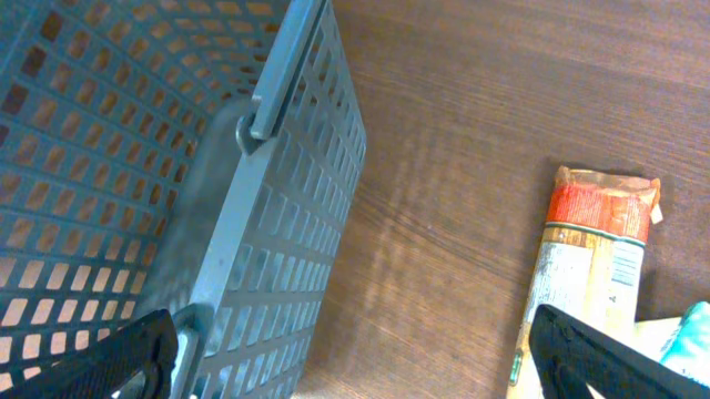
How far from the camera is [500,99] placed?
435 millimetres

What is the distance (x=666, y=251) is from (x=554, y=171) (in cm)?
12.6

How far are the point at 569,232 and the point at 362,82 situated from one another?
0.31 meters

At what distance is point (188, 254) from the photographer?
45.4 cm

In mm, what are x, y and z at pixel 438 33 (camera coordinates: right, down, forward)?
(111, -225, 484)

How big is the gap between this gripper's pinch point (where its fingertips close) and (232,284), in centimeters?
7.7

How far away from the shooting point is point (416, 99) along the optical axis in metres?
0.47

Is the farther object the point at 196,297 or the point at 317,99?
the point at 317,99

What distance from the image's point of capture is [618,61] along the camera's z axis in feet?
1.34

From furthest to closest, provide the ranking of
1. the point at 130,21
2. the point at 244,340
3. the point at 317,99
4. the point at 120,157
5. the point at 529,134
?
the point at 529,134, the point at 120,157, the point at 130,21, the point at 317,99, the point at 244,340

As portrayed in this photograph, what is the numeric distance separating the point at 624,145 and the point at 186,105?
20.01 inches

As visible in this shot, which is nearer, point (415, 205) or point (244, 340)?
point (244, 340)

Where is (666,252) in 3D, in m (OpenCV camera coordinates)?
(0.302, 0.050, 0.347)

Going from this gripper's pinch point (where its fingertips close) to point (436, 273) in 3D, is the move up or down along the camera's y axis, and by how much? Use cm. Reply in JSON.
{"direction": "down", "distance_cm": 4.7}

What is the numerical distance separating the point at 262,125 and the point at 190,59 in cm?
32.5

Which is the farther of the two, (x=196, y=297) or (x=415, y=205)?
(x=415, y=205)

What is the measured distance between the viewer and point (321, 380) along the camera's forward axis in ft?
1.32

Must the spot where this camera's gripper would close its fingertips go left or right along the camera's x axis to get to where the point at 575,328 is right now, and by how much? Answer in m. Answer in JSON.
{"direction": "right", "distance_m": 0.049}

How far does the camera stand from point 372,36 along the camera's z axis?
0.51 meters

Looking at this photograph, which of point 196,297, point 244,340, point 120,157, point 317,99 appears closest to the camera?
point 196,297

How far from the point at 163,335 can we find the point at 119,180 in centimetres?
34.5

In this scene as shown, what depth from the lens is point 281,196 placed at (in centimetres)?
19.5

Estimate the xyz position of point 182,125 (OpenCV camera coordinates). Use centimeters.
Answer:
(-21.9, -9.4, 45.1)

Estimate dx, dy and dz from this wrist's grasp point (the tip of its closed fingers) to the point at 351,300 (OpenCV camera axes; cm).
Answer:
(-0.5, 8.3, 32.2)

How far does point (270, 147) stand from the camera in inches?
6.60

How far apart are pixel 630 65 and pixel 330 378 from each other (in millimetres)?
489

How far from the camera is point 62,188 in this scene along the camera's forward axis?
0.31 m
